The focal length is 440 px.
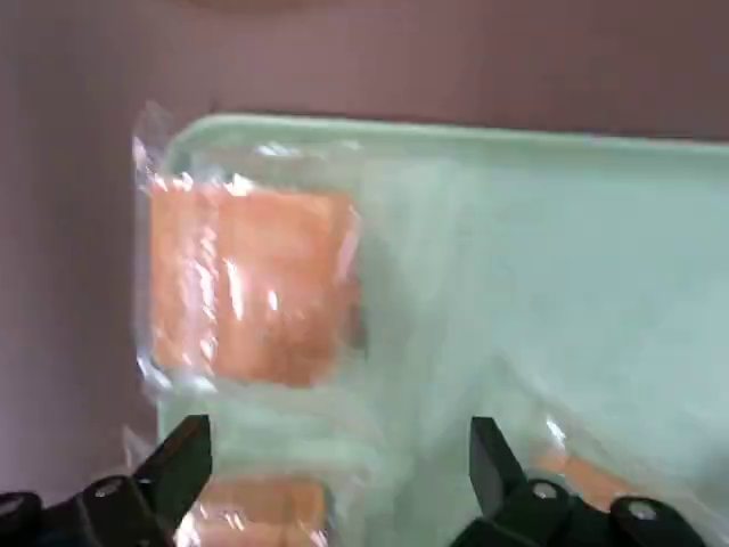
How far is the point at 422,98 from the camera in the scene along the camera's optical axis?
0.601 ft

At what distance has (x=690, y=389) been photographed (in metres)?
0.183

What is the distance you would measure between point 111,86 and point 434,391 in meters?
0.208

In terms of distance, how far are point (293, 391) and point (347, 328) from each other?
4.3cm

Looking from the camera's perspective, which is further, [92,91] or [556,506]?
[92,91]

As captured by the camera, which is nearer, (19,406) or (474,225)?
(474,225)

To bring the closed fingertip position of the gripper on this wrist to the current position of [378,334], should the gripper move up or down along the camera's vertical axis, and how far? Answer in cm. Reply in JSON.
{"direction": "up", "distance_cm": 2.6}

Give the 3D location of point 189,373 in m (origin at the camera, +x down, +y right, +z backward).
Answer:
(0.036, -0.067, -0.168)

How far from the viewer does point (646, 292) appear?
18.0 centimetres

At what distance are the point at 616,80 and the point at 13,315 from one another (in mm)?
312

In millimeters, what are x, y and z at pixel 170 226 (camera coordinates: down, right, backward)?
(-19, -71, -160)

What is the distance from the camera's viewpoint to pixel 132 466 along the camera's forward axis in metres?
0.239

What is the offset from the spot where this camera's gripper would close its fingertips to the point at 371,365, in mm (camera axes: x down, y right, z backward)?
(-11, 11, -49)

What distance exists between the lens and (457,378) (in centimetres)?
20.0

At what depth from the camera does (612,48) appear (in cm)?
16.8

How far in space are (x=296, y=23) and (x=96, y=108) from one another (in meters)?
0.106

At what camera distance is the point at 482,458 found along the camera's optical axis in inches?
4.79

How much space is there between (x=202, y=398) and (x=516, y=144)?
0.189 metres

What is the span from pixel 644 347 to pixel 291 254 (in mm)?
150

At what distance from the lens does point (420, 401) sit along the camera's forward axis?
0.204 m

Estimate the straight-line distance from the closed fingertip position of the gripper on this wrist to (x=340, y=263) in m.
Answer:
0.057

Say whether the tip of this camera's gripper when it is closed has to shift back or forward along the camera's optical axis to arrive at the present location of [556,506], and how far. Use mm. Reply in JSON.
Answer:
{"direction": "back", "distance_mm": 66}

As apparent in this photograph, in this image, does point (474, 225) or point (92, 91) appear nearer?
point (474, 225)

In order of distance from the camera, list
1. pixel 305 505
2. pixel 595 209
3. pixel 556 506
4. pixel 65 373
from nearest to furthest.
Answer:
pixel 556 506 < pixel 595 209 < pixel 305 505 < pixel 65 373

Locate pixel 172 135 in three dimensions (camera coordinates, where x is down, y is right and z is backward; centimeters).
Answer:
(-6.8, -9.0, -20.5)

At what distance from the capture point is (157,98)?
0.203 m

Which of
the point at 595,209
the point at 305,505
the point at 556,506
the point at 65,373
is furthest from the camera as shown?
the point at 65,373
